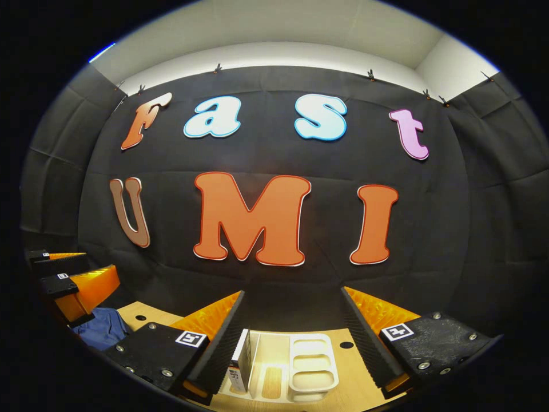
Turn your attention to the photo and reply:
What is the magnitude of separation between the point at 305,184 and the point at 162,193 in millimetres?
491

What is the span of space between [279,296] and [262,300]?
68 mm

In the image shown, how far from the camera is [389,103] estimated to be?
2.033 ft

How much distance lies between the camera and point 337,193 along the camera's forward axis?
54.8 centimetres

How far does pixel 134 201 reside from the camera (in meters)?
0.491

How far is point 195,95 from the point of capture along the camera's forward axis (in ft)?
2.009

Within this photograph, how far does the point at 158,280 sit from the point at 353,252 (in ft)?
2.429

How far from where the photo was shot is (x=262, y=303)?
0.573 meters

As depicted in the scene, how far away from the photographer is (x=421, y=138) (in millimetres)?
580

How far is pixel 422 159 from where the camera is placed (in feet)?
1.840

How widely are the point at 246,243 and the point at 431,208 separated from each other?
2.373 ft

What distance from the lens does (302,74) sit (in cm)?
67.4

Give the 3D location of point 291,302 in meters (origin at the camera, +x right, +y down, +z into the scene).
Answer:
(0.057, 0.391, 0.570)

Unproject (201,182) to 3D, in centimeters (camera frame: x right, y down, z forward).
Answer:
(-23.9, -8.8, 56.0)
